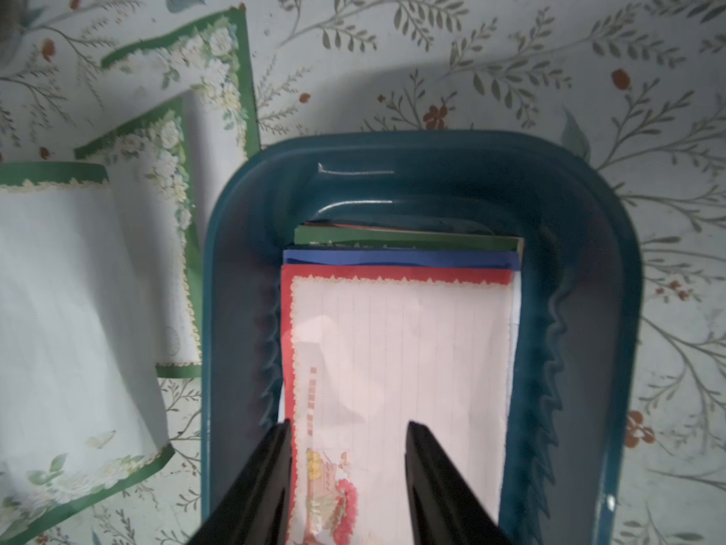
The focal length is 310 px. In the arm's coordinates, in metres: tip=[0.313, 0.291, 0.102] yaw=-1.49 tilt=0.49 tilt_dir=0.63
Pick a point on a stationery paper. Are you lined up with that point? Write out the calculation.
Stationery paper: pixel (397, 358)
Spot straight below the gripper: (390, 359)
Error right in the picture: about 0.004 m
Error up in the picture: about 0.001 m
Picture right, in the arm's axes = (cos(yaw), sin(yaw)) = (cos(-1.49), sin(-1.49)) = (0.081, -0.997)
Picture up, in the arm's axes = (-sin(yaw), cos(yaw)) = (0.997, 0.081)
Move = error right * picture right + error up * picture up = 0.004 * (0.081, -0.997) + 0.001 * (0.997, 0.081) = (0.001, -0.004) m
Goal = tip + move = (0.313, 0.291) + (0.001, -0.004) = (0.314, 0.287) m
Distance to move = sqrt(0.001^2 + (-0.004)^2) = 0.004 m
Lined up (within 0.02 m)? 0.004 < 0.02, so yes
